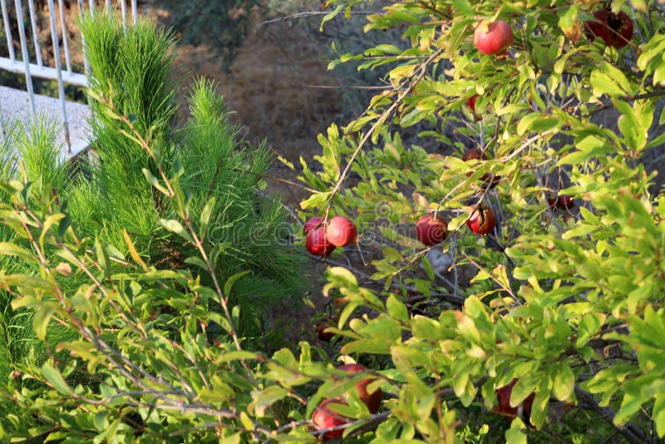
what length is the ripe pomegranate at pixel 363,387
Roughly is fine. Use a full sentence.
The object referred to as the ripe pomegranate at pixel 363,387 is roughly 9 centimeters long.

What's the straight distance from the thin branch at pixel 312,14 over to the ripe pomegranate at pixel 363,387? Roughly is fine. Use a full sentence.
The Euclidean distance from the thin branch at pixel 312,14 to the ripe pomegranate at pixel 363,387 measures 82 centimeters.

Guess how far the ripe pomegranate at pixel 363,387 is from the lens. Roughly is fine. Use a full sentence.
The camera is separated from the ripe pomegranate at pixel 363,387 by 170 centimeters.

